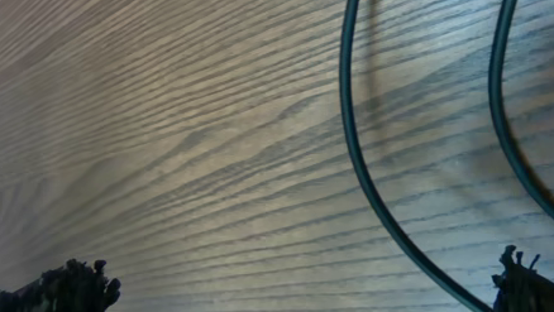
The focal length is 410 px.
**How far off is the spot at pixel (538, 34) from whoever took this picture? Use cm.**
14 cm

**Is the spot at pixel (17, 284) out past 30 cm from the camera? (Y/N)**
Y

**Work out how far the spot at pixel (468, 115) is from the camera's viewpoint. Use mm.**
156 mm

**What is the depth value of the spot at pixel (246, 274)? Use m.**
0.25 m

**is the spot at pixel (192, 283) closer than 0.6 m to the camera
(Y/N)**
Y

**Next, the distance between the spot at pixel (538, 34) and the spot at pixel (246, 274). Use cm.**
19 cm

